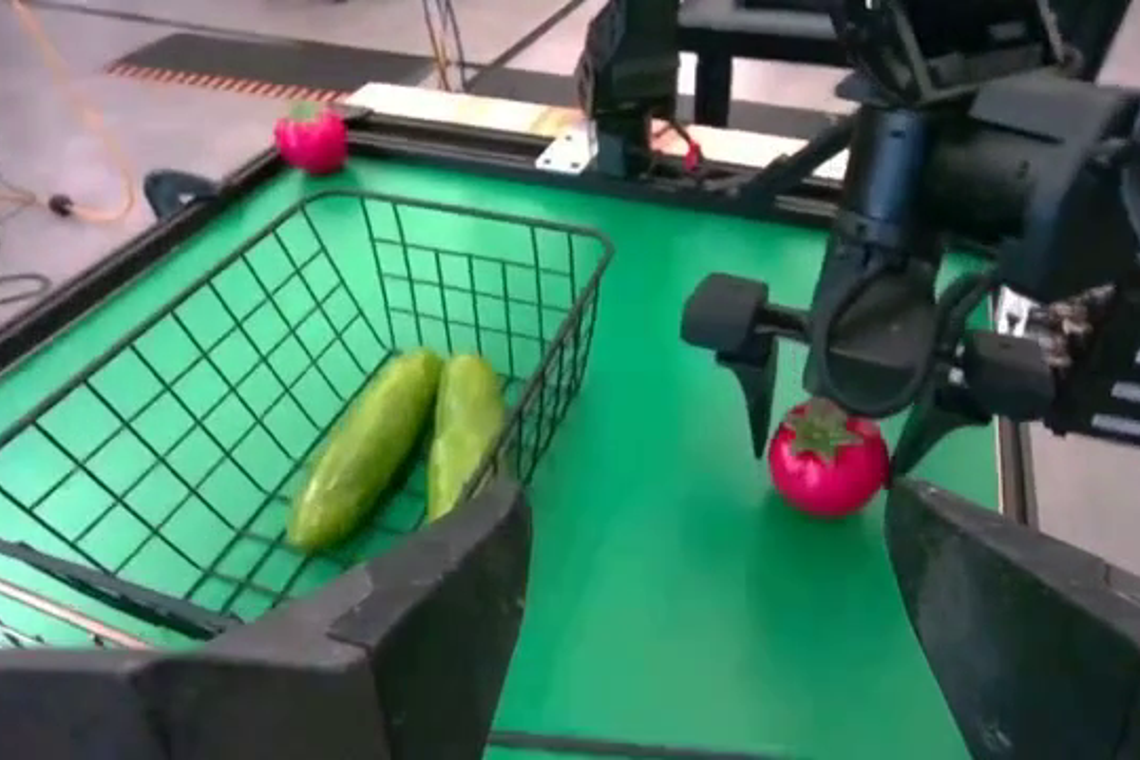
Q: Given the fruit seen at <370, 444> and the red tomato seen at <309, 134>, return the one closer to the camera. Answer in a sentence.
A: The fruit is closest.
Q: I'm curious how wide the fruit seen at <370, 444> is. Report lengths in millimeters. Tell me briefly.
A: The fruit seen at <370, 444>: about 45 millimeters.
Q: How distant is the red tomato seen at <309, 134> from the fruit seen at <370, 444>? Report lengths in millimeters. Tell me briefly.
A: approx 431 millimeters
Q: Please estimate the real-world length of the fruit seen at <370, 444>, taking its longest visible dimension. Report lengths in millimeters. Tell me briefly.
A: around 152 millimeters
